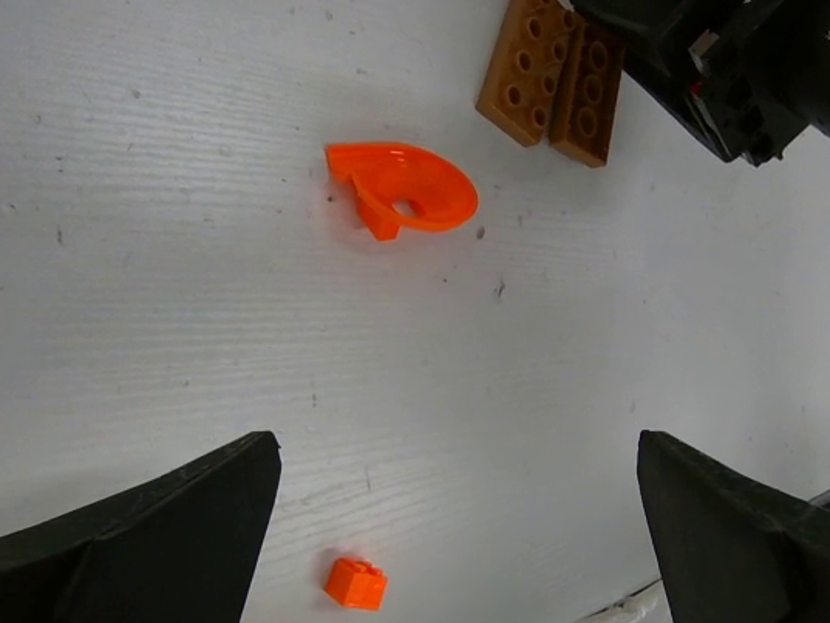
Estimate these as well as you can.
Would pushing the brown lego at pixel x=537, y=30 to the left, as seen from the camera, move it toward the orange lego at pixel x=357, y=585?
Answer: Yes
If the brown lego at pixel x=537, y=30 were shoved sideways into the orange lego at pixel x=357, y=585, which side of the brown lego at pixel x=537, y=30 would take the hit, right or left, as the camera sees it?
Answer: Left
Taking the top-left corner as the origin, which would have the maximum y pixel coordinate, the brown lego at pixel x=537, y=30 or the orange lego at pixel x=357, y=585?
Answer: The orange lego
